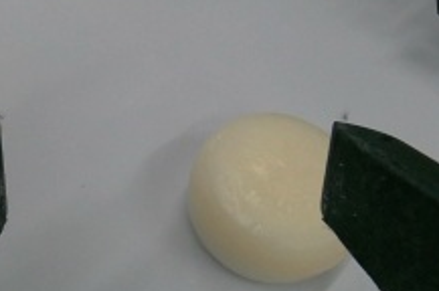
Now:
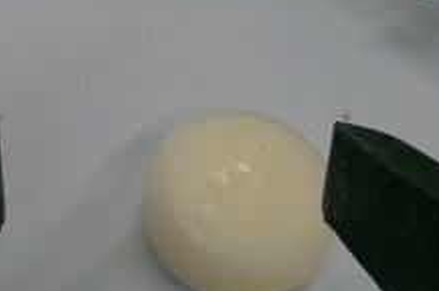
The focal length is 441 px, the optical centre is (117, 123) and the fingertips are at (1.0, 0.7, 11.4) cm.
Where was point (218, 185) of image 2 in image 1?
[260, 177]
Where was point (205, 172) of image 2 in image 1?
[247, 166]
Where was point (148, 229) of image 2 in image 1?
[194, 217]
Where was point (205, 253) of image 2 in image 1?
[251, 234]
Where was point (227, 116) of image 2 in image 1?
[265, 118]
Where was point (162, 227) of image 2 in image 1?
[210, 212]
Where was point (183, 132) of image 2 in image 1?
[225, 131]
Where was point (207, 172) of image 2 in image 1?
[249, 166]
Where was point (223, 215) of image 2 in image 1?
[265, 202]
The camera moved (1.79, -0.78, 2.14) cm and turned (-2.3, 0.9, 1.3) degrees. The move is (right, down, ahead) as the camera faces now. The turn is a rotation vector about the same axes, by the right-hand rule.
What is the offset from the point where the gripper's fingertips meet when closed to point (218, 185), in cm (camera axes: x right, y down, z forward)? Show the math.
In image 1: (260, 177)
Lens distortion: small
Without the rotation = (260, 177) rotated by (2.3, -0.9, -1.3) degrees = (253, 156)
Shift in x = 253 - 218 = 35 px
Pixels from centre = 253 - 117 = 136 px
Depth = (focal length × move right - pixels from centre × move ahead) / shift = (441 × 1.79 - 136 × 2.14) / 35 = (789.39 - 291.04) / 35 = 498.35 / 35 = 14.2 cm
Right of the camera = (x - centre x) × depth / focal length = (218 - 117) × 14.2 / 441 = 3.3 cm
Down from the camera = (y - centre y) × depth / focal length = (185 - 123) × 14.2 / 441 = 2.0 cm
From the fingertips = (right, down, depth) - fingertips = (3.3, 2.0, 14.2) - (1.0, 0.7, 11.4) = (2.3, 1.3, 2.8) cm
Is that point where the fingertips would close? no
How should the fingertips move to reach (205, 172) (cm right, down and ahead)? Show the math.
In image 1: (247, 166)
Lens distortion: small
Without the rotation = (247, 166) rotated by (2.3, -0.9, -1.3) degrees = (240, 145)
Shift in x = 240 - 205 = 35 px
Pixels from centre = 240 - 117 = 123 px
Depth = (focal length × move right - pixels from centre × move ahead) / shift = (441 × 1.79 - 123 × 2.14) / 35 = (789.39 - 263.22) / 35 = 526.17 / 35 = 15.0 cm
Right of the camera = (x - centre x) × depth / focal length = (205 - 117) × 15.0 / 441 = 3.0 cm
Down from the camera = (y - centre y) × depth / focal length = (172 - 123) × 15.0 / 441 = 1.7 cm
From the fingertips = (right, down, depth) - fingertips = (3.0, 1.7, 15.0) - (1.0, 0.7, 11.4) = (2.0, 1.0, 3.6) cm
Is that point where the fingertips would close? no
